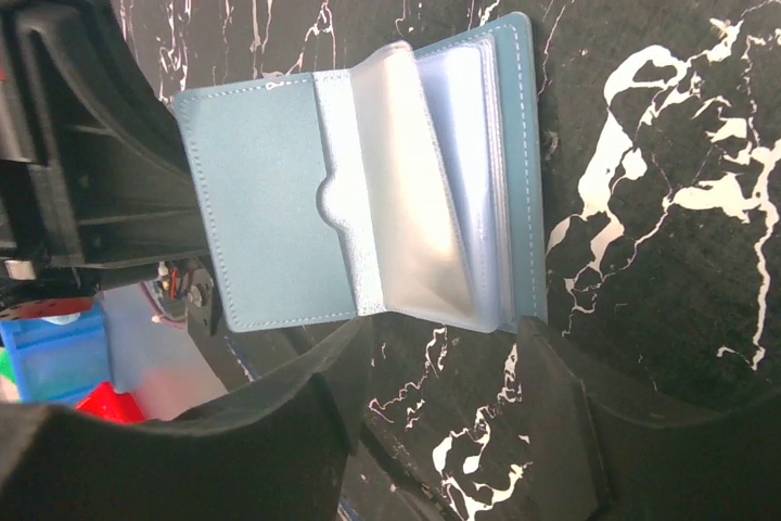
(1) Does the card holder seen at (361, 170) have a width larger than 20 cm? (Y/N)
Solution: N
